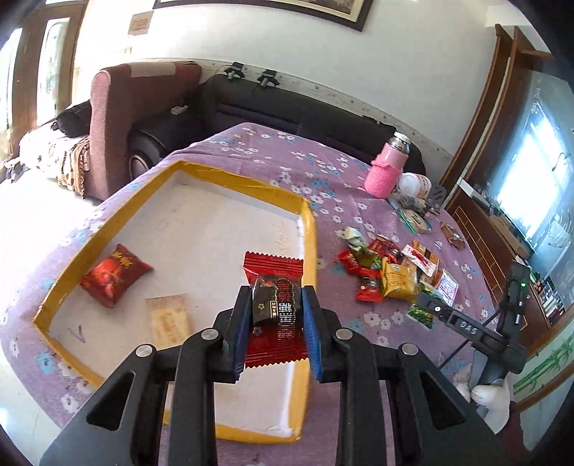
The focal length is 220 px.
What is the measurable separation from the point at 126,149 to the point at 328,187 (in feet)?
4.36

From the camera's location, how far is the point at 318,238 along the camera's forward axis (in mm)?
349

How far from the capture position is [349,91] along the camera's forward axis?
4.624 feet

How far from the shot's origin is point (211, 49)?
1.32 metres

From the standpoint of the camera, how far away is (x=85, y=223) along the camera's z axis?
0.704 ft

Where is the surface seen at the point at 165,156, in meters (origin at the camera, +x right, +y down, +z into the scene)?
(-0.656, -0.469, 1.137)

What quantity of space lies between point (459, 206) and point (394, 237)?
1286 mm

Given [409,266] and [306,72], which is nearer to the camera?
[409,266]

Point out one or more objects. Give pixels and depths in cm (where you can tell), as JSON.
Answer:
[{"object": "red puffed packet", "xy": [115, 274], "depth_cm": 16.4}, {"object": "yellow-rimmed white tray", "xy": [305, 229]}, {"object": "pale flat packet", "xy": [169, 319], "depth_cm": 17.2}]

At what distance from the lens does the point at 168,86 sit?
3.777 ft

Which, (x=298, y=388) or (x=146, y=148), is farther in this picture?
(x=146, y=148)

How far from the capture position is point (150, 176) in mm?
330

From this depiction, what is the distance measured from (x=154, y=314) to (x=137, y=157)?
1340 millimetres

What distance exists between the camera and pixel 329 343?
0.248 ft

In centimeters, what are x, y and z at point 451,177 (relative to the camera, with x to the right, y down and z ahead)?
(143.2, -47.1, 134.2)

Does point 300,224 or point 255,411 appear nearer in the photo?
point 255,411

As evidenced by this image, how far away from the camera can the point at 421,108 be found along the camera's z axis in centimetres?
132.5

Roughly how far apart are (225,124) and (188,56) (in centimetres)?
89.7
